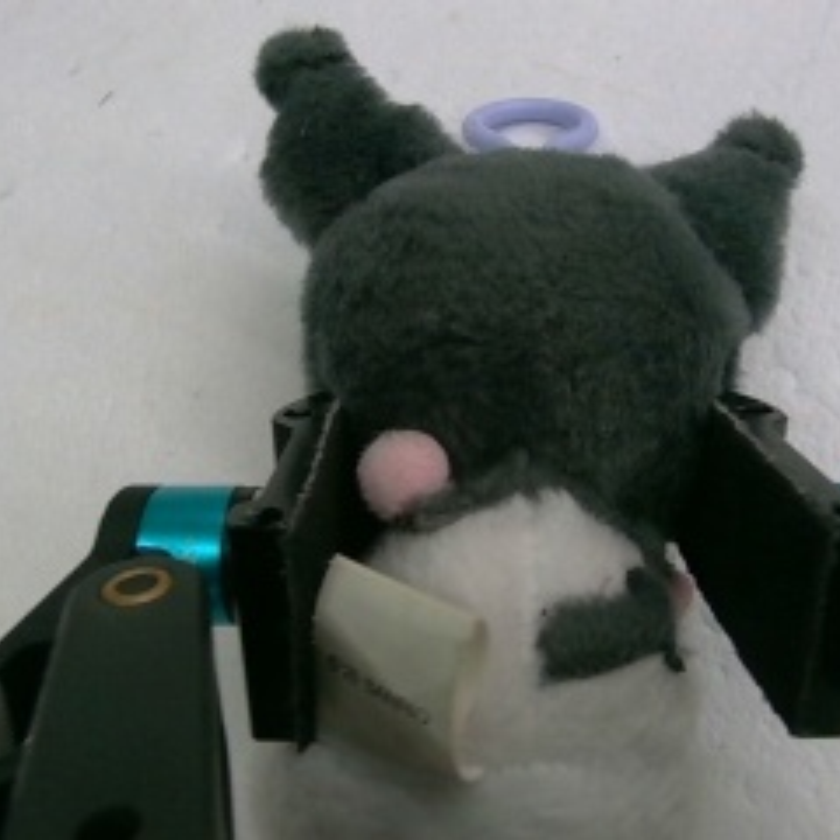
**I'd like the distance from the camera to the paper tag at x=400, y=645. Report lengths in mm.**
It's roughly 72mm from the lens.

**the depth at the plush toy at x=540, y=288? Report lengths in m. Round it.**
0.08m, roughly.

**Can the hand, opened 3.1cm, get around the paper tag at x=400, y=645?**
yes

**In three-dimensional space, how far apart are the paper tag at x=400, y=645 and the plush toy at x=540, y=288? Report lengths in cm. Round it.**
approx 4cm

